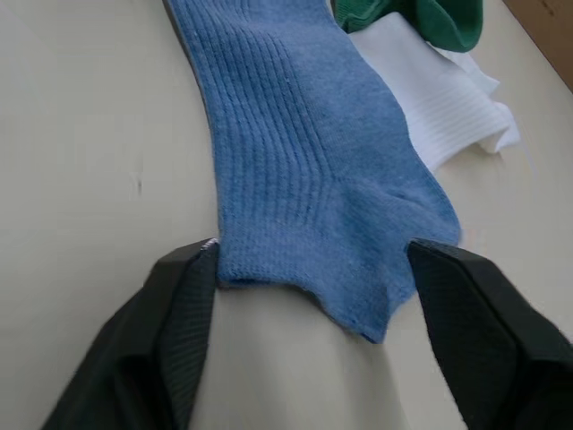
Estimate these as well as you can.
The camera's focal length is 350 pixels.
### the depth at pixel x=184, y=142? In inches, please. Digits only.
4.1

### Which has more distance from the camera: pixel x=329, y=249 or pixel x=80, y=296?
pixel x=329, y=249

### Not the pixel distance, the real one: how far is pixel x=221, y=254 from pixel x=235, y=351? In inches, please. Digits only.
1.0

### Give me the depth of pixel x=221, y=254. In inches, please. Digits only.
3.8

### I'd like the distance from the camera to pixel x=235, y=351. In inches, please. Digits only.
3.5

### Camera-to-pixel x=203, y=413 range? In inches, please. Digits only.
3.2

